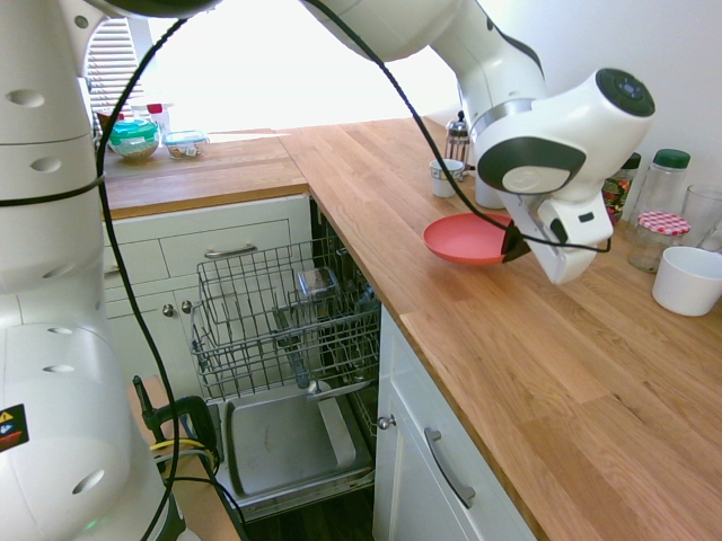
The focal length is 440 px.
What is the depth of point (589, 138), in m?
0.439
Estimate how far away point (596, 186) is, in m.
0.507
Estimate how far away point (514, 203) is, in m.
0.637
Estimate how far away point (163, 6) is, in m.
0.208
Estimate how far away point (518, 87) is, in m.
0.463
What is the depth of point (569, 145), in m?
0.441
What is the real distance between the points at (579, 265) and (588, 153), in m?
0.163
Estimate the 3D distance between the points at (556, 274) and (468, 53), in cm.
30.4
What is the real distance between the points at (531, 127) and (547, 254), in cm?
21.6
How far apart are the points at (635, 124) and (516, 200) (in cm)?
21.5
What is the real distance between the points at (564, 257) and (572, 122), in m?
0.185
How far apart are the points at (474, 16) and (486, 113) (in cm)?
9.3
